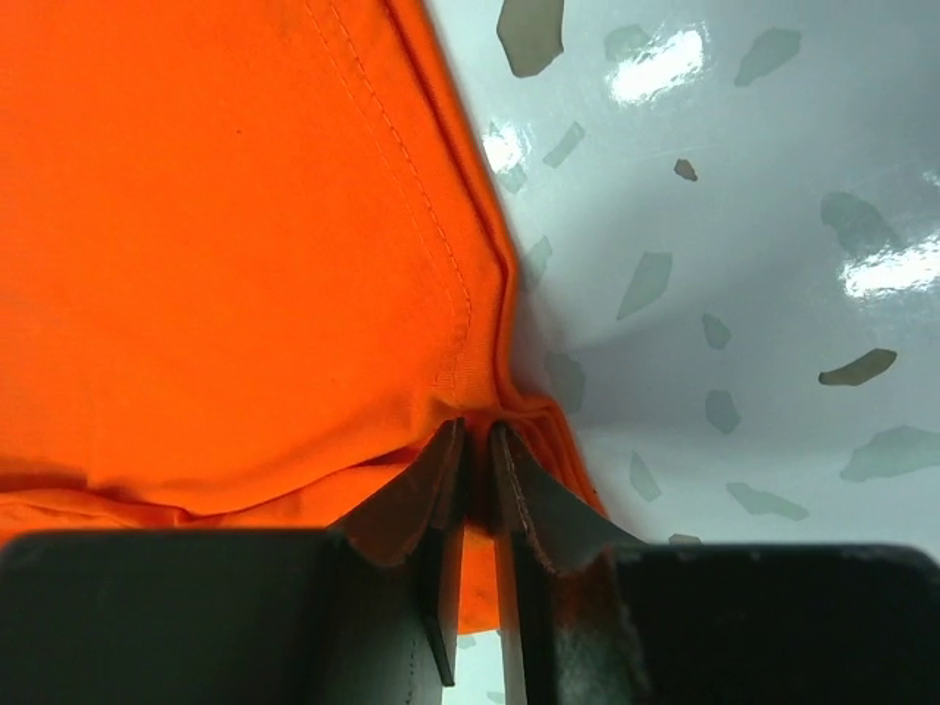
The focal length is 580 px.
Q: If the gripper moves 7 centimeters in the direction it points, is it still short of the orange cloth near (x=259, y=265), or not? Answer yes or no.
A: No.
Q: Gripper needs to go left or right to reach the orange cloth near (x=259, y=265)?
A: Hmm, left.
